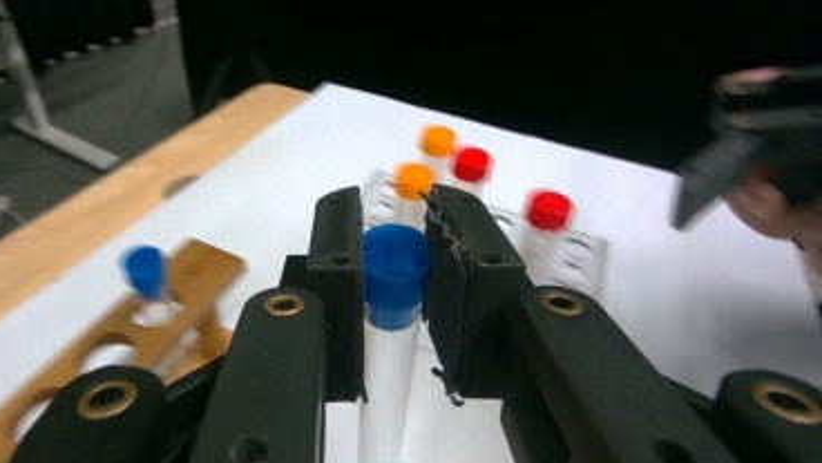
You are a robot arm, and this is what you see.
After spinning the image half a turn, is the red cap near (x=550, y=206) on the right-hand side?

no

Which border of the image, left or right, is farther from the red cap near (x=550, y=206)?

left

